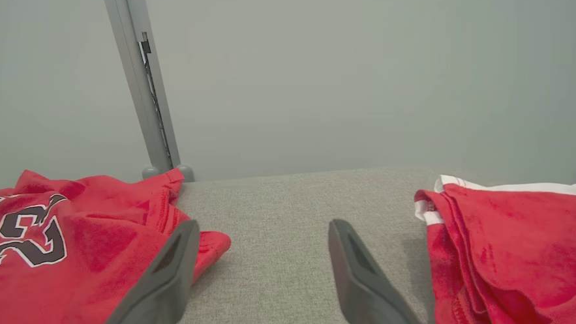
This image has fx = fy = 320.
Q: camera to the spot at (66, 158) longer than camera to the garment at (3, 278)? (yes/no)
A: Yes.
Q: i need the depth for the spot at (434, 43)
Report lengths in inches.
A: Estimated at 25 in.
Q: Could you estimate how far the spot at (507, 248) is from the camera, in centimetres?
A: It's roughly 19 cm from the lens.
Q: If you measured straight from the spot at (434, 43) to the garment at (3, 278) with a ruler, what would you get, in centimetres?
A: About 70 cm.
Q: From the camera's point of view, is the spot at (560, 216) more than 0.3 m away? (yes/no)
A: No.
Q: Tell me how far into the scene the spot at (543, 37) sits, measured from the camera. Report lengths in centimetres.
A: 64 cm.
